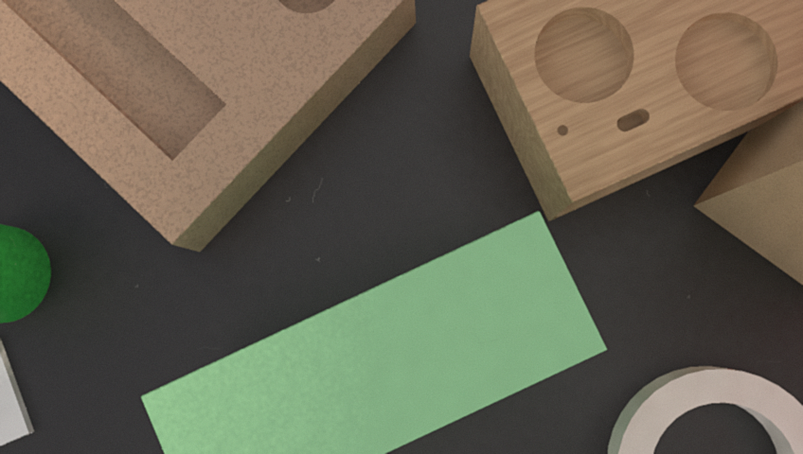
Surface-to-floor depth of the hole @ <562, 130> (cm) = 0.4
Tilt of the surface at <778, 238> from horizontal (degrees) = 90
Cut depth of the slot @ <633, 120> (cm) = 1.2
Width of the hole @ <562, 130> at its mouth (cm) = 0.5
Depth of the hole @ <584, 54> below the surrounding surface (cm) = 1.5
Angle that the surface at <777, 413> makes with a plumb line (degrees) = 90
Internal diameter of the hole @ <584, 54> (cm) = 4.7
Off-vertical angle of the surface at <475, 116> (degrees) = 90
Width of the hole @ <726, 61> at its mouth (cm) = 4.8
